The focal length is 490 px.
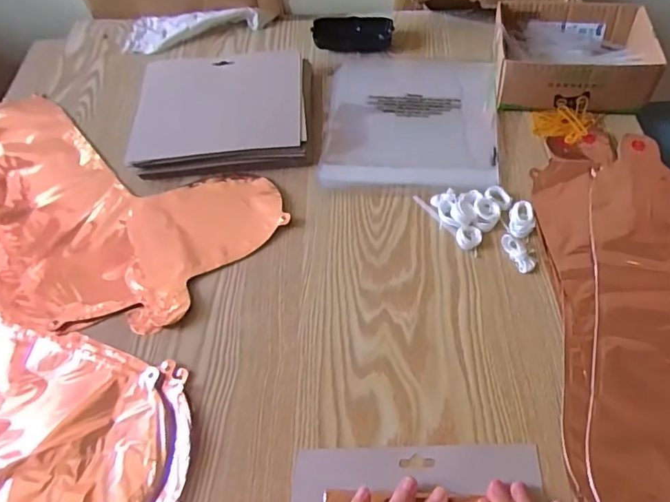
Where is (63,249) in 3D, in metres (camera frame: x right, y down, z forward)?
(-0.286, -0.003, 0.574)

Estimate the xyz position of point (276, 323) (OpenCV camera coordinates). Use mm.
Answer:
(-53, 68, 483)

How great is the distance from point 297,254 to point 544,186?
27.7 centimetres

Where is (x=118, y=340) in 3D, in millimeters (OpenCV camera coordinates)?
(-200, 83, 503)

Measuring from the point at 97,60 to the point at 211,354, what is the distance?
20.04 inches

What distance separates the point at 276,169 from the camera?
58.0 centimetres

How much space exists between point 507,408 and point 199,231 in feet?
1.16

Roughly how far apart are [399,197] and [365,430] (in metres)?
0.25

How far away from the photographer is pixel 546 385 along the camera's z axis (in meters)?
0.41

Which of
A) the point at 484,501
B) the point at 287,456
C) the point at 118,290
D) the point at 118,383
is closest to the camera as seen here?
the point at 484,501

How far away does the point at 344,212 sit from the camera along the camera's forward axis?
21.37 inches

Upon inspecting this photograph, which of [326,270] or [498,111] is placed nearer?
[326,270]

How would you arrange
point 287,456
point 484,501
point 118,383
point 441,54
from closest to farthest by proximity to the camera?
point 484,501
point 287,456
point 118,383
point 441,54

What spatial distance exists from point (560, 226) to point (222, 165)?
0.38 metres

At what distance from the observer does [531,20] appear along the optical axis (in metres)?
0.61

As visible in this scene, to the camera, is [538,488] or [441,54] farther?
[441,54]

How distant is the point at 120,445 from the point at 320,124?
1.309ft

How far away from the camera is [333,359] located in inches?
17.93

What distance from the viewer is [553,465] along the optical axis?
1.242ft

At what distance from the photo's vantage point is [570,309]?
441 mm

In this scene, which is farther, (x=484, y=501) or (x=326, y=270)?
(x=326, y=270)

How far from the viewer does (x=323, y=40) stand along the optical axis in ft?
2.27

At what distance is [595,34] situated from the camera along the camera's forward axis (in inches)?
23.58
